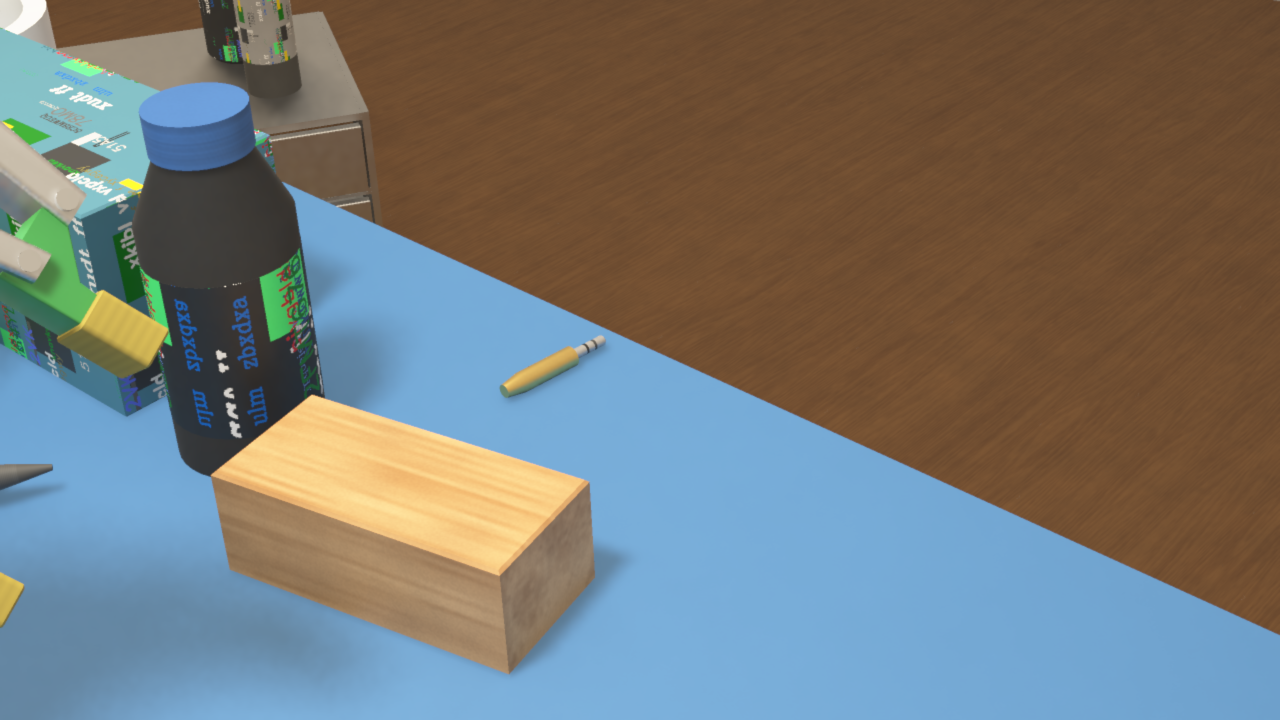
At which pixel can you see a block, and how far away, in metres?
(408, 530), 0.445 metres

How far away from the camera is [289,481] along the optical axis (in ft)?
1.523

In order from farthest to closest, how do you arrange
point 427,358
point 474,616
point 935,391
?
point 935,391 > point 427,358 > point 474,616

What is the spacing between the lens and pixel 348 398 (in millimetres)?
560

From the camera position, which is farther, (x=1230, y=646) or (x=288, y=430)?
(x=288, y=430)

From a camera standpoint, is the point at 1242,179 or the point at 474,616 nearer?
the point at 474,616

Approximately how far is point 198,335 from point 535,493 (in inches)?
4.49

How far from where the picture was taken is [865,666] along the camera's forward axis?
44.7 cm

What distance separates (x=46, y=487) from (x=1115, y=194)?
7.710 ft

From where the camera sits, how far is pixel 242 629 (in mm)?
467

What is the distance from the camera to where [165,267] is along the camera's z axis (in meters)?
0.487

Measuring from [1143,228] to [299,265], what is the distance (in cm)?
224.3

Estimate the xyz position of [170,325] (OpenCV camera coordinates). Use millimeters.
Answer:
(-134, -10, 499)

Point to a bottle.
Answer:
(222, 274)

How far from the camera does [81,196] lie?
0.355 metres

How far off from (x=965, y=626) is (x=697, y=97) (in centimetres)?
262.1

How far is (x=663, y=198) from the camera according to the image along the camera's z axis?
2709 millimetres

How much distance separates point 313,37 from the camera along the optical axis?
2.090m

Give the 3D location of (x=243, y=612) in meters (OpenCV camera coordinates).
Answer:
(-0.107, 0.068, 0.472)
